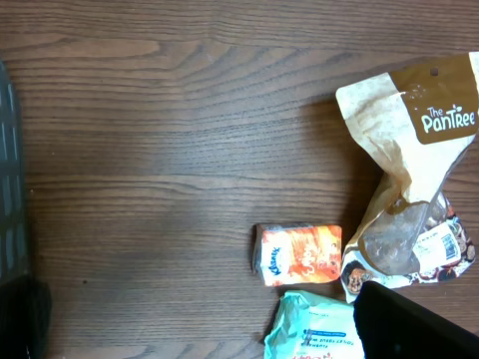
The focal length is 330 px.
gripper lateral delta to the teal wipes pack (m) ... right 0.104
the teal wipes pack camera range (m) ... 0.294
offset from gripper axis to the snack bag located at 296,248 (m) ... right 0.087, down 0.110
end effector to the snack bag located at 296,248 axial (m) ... 0.163
